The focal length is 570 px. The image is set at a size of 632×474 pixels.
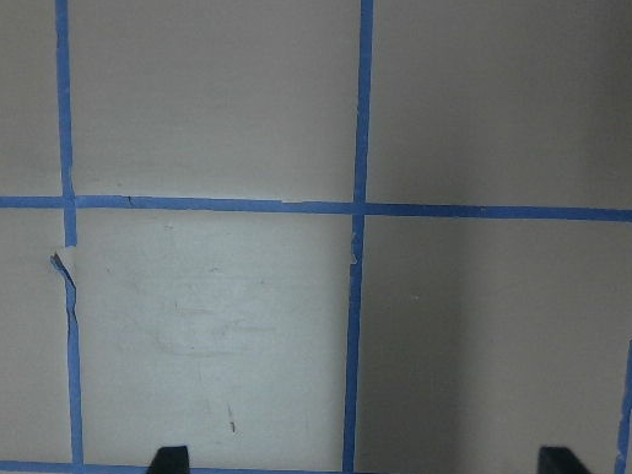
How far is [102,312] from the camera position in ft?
1.602

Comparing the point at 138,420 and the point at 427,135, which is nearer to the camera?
the point at 427,135

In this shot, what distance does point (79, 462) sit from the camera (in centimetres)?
50.5

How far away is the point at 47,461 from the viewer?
19.89 inches

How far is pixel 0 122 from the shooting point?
18.52 inches

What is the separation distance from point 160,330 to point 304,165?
18.9 centimetres

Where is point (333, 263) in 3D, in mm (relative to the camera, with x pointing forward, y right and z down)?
(481, 15, 22)

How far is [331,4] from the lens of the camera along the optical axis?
457 millimetres

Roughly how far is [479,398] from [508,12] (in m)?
0.320

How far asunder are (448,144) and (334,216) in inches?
4.34

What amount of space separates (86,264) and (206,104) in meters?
0.169

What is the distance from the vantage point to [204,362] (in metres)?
0.493

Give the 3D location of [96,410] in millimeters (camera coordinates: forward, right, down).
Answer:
(499, -195, 154)

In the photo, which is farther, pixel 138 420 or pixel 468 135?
pixel 138 420

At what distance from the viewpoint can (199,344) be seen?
491 mm

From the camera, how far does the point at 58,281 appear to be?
48.5cm

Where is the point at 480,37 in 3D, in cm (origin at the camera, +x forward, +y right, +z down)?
(45.8, 13.1, -15.8)

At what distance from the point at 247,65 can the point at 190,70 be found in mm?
46

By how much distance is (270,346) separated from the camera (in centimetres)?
49.0

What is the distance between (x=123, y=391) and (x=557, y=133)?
1.404 feet
